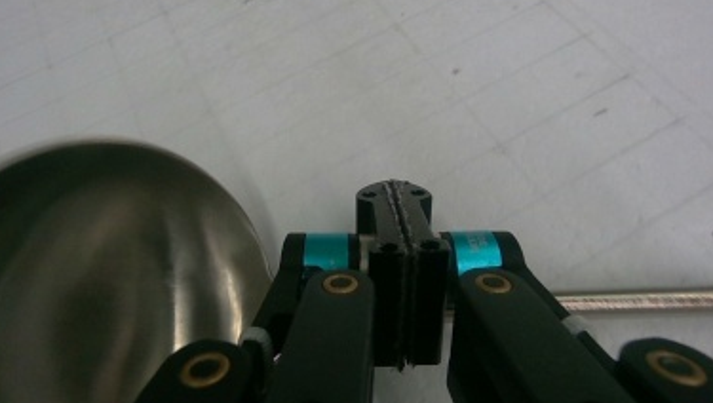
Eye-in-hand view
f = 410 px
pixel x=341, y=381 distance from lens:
2 inches
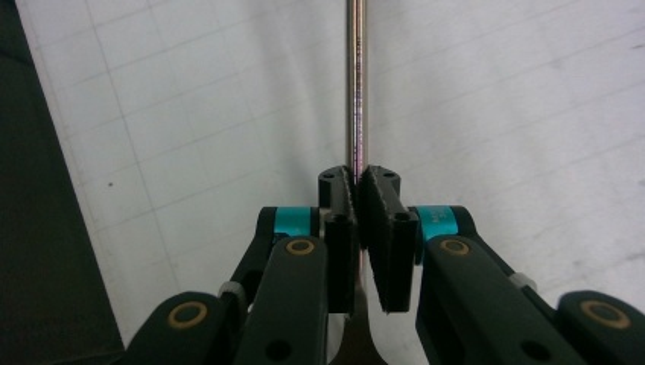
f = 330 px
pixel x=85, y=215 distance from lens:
5 inches
